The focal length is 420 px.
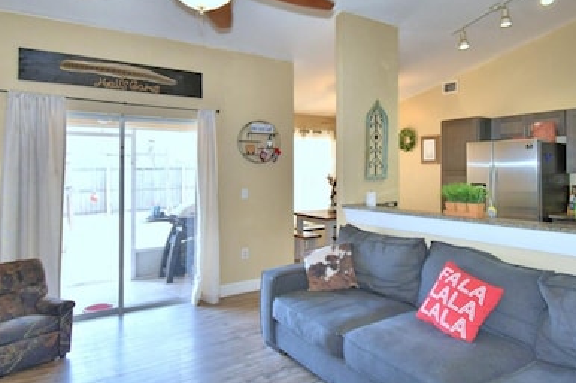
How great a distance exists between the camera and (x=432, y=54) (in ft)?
17.1

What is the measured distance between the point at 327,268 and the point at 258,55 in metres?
2.85

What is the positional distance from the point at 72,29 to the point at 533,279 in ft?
14.4

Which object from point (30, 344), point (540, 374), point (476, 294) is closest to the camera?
point (540, 374)

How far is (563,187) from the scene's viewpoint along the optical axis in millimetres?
4726

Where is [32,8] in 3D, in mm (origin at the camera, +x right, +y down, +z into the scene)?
(-2178, -1604, 3912)

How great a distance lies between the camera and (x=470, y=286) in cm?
241

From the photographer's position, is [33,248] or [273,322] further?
[33,248]

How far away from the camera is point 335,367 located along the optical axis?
2742 mm

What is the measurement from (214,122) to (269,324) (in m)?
2.34

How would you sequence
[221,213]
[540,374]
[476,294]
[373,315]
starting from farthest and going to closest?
[221,213] > [373,315] > [476,294] > [540,374]

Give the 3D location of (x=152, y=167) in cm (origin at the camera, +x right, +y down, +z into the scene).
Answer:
(-139, -27, 472)

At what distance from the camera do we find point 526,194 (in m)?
4.63

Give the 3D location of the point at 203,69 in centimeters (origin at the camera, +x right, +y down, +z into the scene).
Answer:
(-90, -137, 478)

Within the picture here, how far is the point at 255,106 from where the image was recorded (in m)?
5.07

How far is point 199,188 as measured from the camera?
4.73 meters

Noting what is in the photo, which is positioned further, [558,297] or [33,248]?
[33,248]

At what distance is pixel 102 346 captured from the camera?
3.78m

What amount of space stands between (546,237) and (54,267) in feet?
13.4

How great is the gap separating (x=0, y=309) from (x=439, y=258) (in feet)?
10.6

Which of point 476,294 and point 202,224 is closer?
point 476,294

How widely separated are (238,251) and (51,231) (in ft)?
6.00

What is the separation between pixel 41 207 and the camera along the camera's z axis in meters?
4.10
